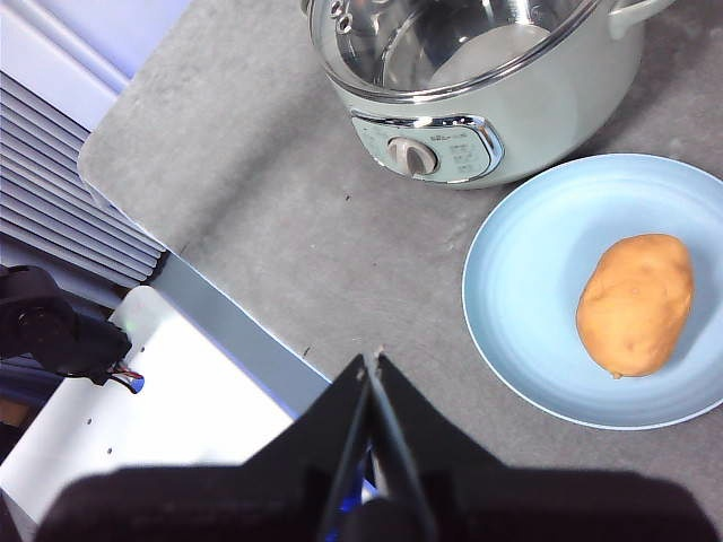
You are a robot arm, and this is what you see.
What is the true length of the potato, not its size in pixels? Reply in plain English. The longest side of the potato is approximately 3.6 inches.
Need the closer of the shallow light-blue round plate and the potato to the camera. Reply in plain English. The nearer to the camera, of the shallow light-blue round plate and the potato, is the potato.
